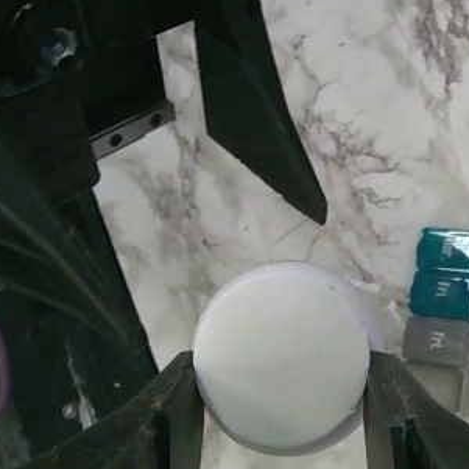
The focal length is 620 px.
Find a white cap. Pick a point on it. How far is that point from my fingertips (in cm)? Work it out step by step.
Where the fingertips would meet: pixel (287, 361), depth ≈ 14.9 cm
White cap: pixel (287, 334), depth ≈ 13.3 cm
Forward = object depth − fingertip depth = 13.3 − 14.9 = -1.6 cm
Right of the fingertips ≈ 0.1 cm
Down from the fingertips ≈ -0.8 cm
Straight-line distance = √(forward² + right² + down²) = √((-1.6)² + 0.1² + (-0.8)²) = 1.8 cm
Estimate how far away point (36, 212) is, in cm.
18.2
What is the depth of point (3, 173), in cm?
17.7
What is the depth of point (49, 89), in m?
0.208
